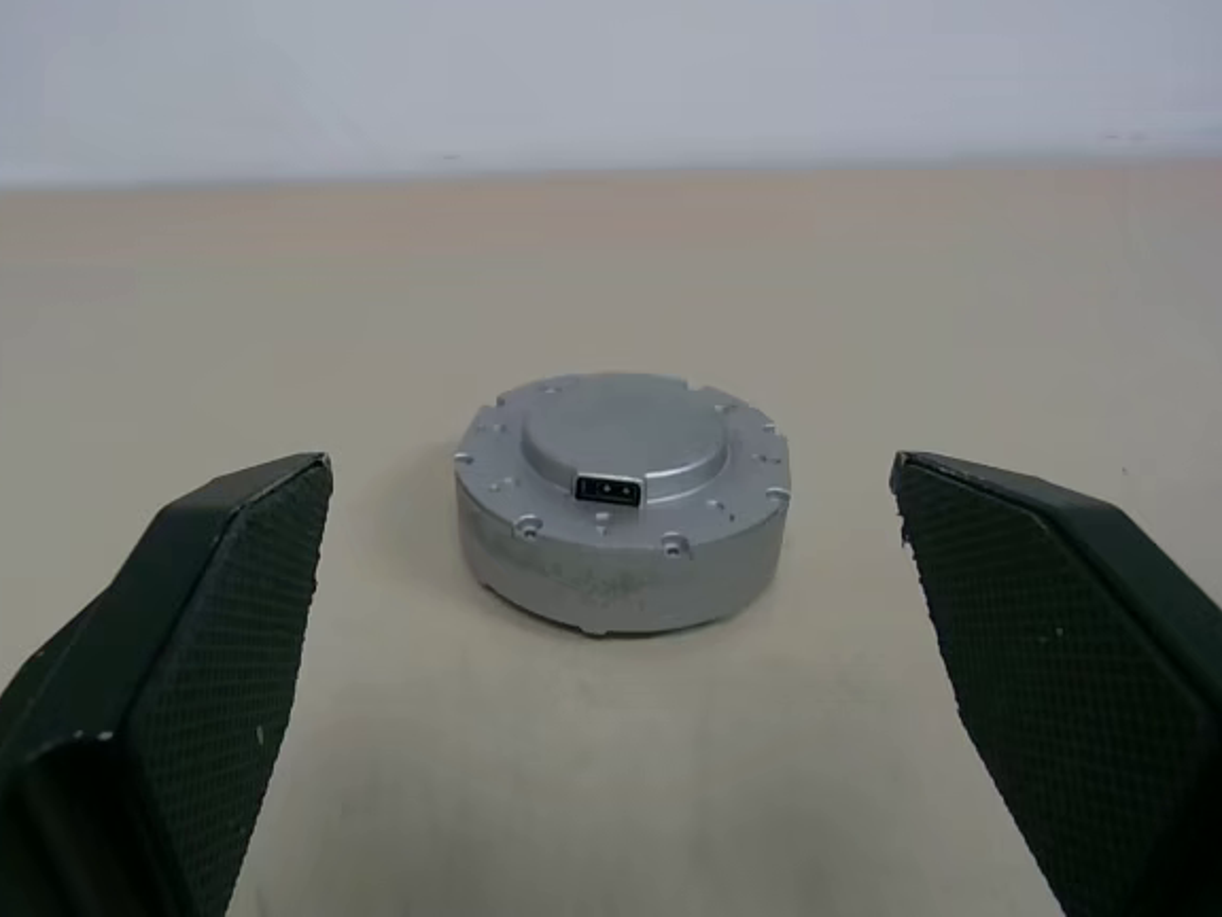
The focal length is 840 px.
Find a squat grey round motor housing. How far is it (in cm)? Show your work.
Pixel: (622, 497)
Opposite edges: (459, 504), (788, 504)
Size in pixels = 788 − 459 = 329 px
Physical size ≈ 8.3 cm
Depth = focal length × physical size ÷ size in pixels = 840 × 8.3 ÷ 329 = 21.2 cm
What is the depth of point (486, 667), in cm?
20.2
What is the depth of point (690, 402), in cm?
23.7
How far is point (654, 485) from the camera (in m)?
0.205
